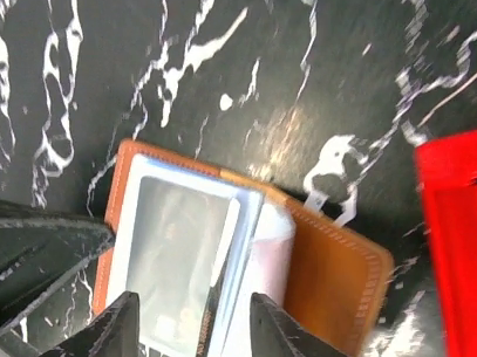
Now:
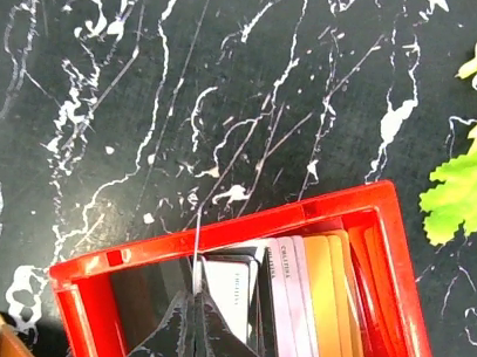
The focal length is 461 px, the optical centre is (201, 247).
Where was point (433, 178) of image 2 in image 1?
out of view
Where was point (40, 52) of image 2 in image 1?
out of view
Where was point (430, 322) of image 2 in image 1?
out of view
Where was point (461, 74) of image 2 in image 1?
out of view
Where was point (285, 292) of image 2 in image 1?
out of view
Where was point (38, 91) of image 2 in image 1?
out of view
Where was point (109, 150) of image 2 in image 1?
out of view
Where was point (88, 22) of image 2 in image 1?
out of view
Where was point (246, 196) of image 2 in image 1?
out of view
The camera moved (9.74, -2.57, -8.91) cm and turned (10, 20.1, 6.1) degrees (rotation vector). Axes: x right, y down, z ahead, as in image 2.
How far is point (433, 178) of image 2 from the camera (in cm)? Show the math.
In image 1: out of view, so can't triangulate
Estimated depth ≈ 25.9 cm
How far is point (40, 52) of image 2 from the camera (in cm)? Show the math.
In image 1: out of view, so can't triangulate
Estimated depth ≈ 28.5 cm
